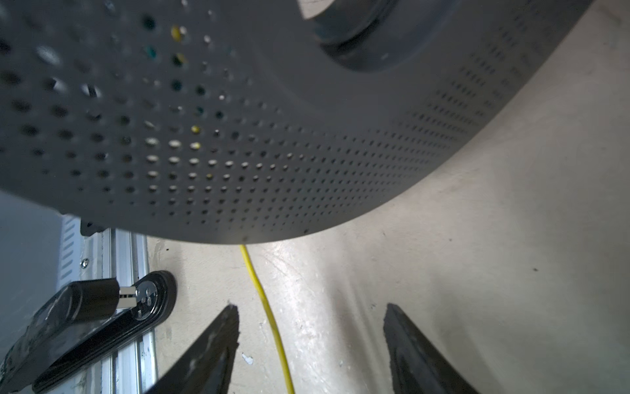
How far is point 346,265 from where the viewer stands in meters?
0.150

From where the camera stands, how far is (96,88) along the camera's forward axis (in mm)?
40

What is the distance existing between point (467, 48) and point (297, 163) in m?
0.067

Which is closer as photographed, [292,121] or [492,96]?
[292,121]

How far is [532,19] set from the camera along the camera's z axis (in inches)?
3.13

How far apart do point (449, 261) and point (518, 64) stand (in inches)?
3.77

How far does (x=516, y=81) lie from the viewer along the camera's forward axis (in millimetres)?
101

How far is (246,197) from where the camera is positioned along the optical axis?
7.2cm

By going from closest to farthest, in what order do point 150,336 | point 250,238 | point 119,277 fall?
point 250,238
point 150,336
point 119,277

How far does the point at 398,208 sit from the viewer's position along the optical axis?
14.8 centimetres

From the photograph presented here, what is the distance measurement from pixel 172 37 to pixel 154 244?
23.1 cm

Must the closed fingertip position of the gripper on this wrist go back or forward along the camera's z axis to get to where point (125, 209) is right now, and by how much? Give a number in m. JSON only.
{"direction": "back", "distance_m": 0.037}

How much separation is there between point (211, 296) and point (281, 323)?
65mm

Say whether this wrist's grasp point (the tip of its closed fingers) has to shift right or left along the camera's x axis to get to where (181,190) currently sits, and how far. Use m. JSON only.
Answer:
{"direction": "left", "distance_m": 0.034}

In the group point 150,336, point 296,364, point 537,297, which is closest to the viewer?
point 537,297

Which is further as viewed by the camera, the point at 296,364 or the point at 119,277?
the point at 119,277

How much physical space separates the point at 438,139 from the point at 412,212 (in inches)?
2.18

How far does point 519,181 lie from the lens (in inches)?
5.10

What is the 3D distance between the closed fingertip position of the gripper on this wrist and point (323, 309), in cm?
5.7

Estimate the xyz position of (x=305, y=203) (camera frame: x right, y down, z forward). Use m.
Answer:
(-0.003, 0.003, 0.087)

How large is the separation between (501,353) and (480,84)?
122 millimetres

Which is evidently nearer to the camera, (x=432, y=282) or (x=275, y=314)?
(x=432, y=282)

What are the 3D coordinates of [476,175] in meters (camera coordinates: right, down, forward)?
(0.103, -0.011, 0.138)

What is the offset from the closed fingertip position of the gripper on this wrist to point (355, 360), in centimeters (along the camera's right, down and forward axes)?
(2.7, 4.2, 3.8)

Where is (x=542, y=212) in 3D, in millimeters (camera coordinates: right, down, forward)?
(127, 10, 122)

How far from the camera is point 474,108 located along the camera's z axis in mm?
100

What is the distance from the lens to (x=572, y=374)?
0.102m
